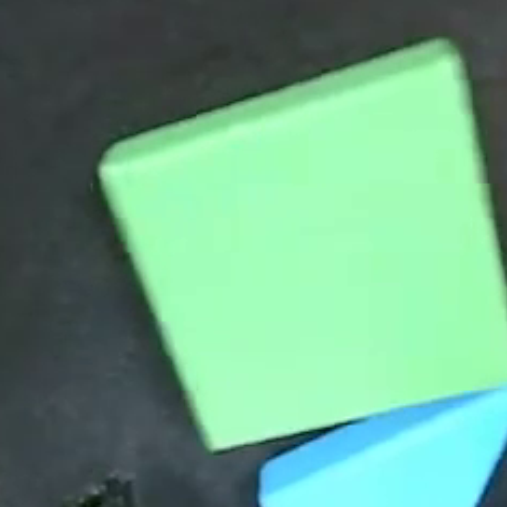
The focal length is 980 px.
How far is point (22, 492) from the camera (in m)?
0.132
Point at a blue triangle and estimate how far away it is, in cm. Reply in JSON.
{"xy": [372, 499], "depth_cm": 11.9}
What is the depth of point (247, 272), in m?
0.101
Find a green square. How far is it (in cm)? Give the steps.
Location: (305, 227)
Opposite edges: (154, 312), (489, 205)
Size in pixels = sqrt((489 - 154)^2 + (312 - 205)^2) = 352 px
Real size: about 3.6 cm
Depth = focal length * real size / size in pixels = 980 * 3.6 / 352 = 10.0 cm
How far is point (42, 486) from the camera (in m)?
0.131
